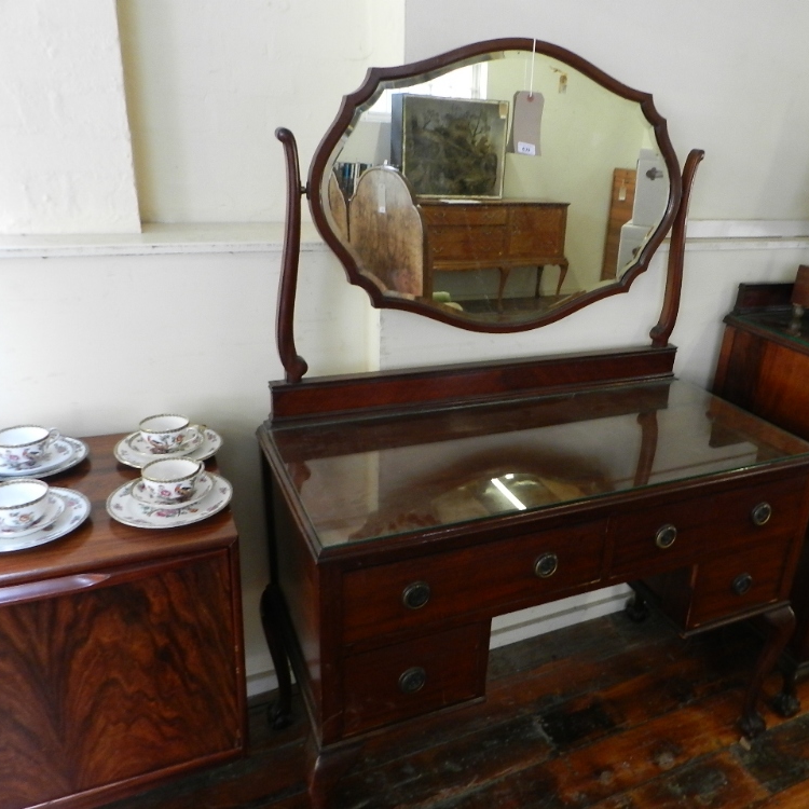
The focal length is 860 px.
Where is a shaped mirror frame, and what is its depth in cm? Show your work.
Location: (423, 298)
Edge pixels: (290, 201), (679, 175)
Size in the image = sqrt((679 - 290)^2 + (201 - 175)^2) = 390 px
Physical size: about 71.6 cm
Depth = focal length * physical size / size in the image = 860 * 71.6 / 390 = 157.9 cm
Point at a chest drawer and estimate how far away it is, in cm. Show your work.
Location: (470, 580)
Edge pixels: (345, 611), (602, 550)
Size in the image = sqrt((602 - 345)^2 + (611 - 550)^2) = 264 px
Physical size: about 41.8 cm
Depth = focal length * physical size / size in the image = 860 * 41.8 / 264 = 136.2 cm
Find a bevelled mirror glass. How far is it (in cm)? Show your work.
Location: (495, 184)
Edge pixels: (307, 194), (680, 175)
Size in the image = sqrt((680 - 307)^2 + (194 - 175)^2) = 373 px
Physical size: about 70.5 cm
Depth = focal length * physical size / size in the image = 860 * 70.5 / 373 = 162.5 cm
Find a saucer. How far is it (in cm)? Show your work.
Location: (168, 513)
Edge pixels: (108, 512), (230, 498)
Size in the image = sqrt((230 - 108)^2 + (512 - 498)^2) = 123 px
Physical size: about 19.1 cm
Depth = focal length * physical size / size in the image = 860 * 19.1 / 123 = 133.5 cm
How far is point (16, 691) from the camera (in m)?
1.259
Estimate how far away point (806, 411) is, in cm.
187.9
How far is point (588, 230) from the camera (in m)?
1.770
